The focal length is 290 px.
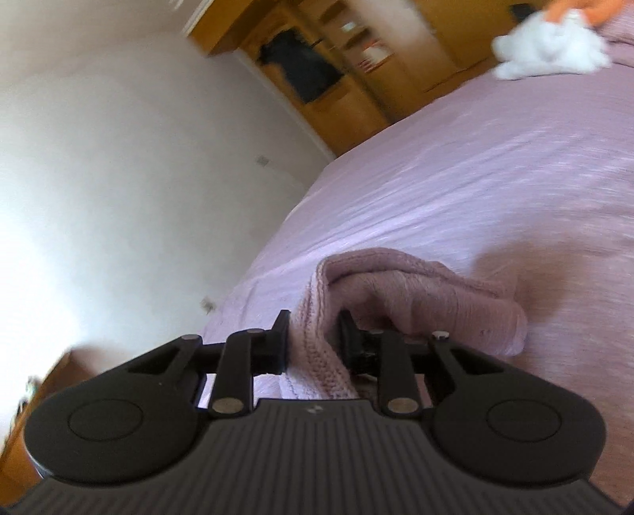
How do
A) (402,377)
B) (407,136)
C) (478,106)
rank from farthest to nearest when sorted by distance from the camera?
(407,136), (478,106), (402,377)

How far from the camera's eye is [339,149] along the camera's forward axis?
358.7 centimetres

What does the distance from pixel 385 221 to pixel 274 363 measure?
0.566 meters

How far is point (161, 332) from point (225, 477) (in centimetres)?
209.3

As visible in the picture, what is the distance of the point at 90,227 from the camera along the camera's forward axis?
1.601 m

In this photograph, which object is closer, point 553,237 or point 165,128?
point 553,237

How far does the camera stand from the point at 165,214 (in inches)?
79.47

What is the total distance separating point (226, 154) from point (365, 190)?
6.853ft

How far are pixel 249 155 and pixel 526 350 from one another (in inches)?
113.00

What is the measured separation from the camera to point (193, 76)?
8.279 ft

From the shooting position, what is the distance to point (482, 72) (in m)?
1.868

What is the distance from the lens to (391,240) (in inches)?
21.73

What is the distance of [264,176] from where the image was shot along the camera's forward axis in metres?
2.801

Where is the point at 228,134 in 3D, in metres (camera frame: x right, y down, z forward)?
(-0.871, -1.156, 2.644)

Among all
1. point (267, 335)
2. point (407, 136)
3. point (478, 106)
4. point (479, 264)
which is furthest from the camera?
point (407, 136)

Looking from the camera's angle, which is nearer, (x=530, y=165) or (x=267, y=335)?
(x=267, y=335)

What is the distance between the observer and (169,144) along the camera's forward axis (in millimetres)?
2172

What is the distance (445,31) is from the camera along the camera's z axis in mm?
1772

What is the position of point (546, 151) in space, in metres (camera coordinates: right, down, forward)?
(0.405, -0.180, 0.386)

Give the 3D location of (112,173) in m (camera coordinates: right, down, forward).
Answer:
(-1.545, -0.596, 1.784)

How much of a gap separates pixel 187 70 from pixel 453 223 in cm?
319.8

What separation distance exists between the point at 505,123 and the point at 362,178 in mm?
525

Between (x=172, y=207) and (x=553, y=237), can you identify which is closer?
(x=553, y=237)
